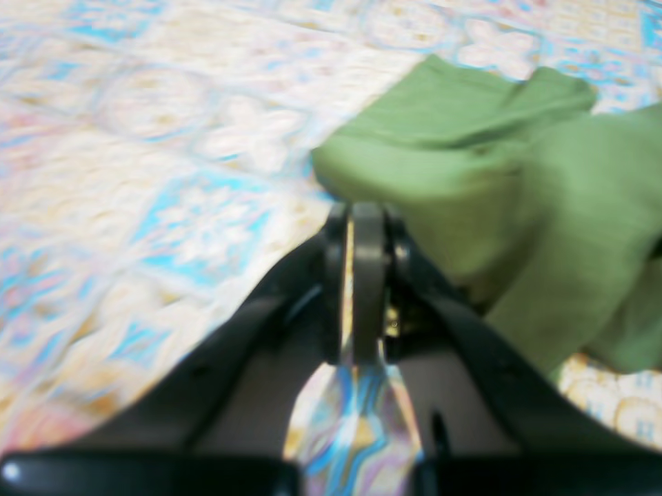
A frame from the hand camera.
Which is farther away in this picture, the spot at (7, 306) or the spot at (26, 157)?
spot at (26, 157)
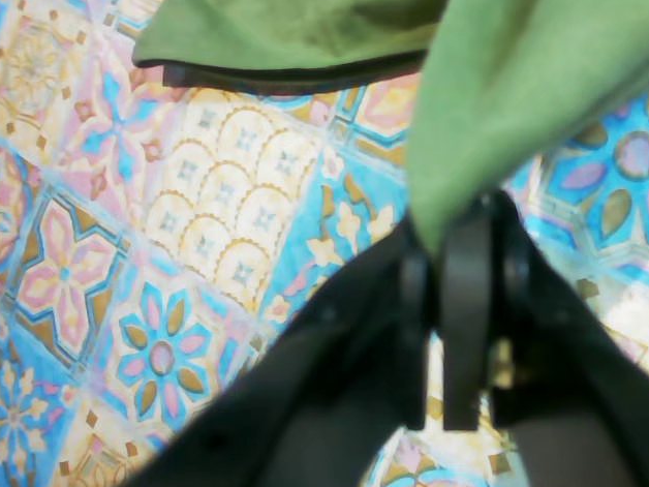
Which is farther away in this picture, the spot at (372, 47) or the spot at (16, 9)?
spot at (16, 9)
